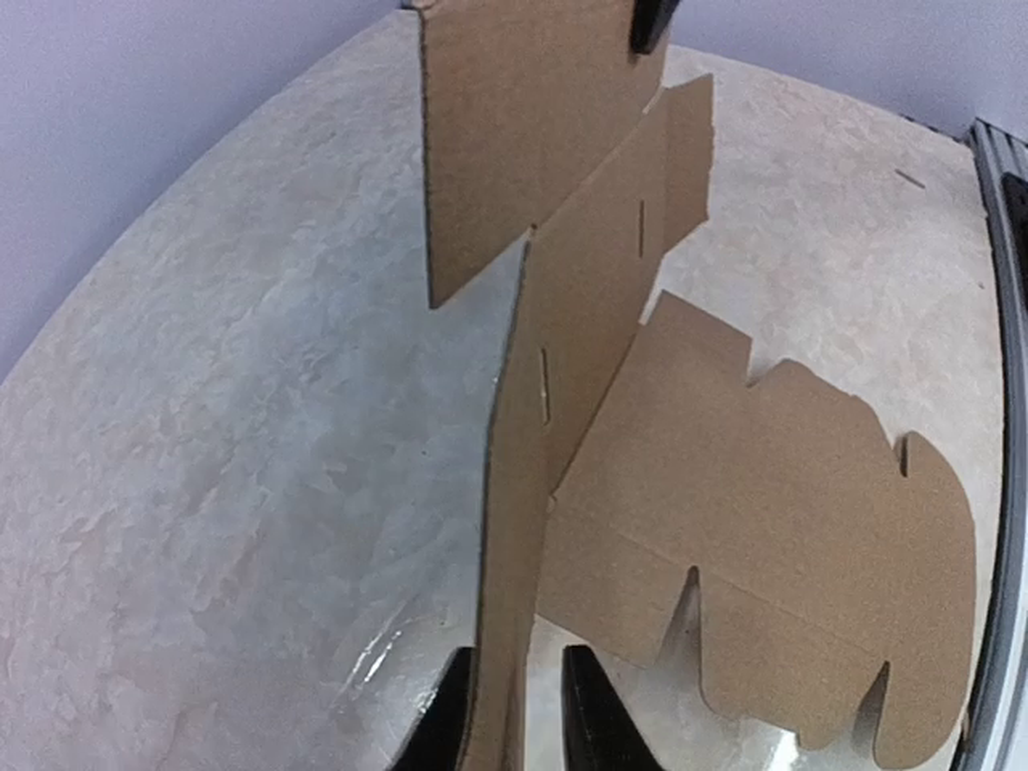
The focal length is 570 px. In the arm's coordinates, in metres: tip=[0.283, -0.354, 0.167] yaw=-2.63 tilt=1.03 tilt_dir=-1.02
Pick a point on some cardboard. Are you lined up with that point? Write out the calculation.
Cardboard: pixel (640, 469)
Spot straight below the gripper: (548, 693)
Error right in the image ≈ 0.048 m
Error up in the image ≈ 0.099 m
Image right, in the arm's axes = (cos(yaw), sin(yaw)) = (cos(-2.63), sin(-2.63)) = (-0.872, -0.490)
Image up, in the arm's axes = (-sin(yaw), cos(yaw)) = (0.490, -0.872)
Move = error right · image right + error up · image up = 0.048 · (-0.872, -0.490) + 0.099 · (0.490, -0.872) = (0.007, -0.110) m
Target = tip + move = (0.283, -0.354) + (0.007, -0.110) = (0.290, -0.464) m
Distance to move = √(0.007² + (-0.110)²) = 0.110 m
Lined up (within 0.02 m)? 0.110 ≥ 0.02, so no
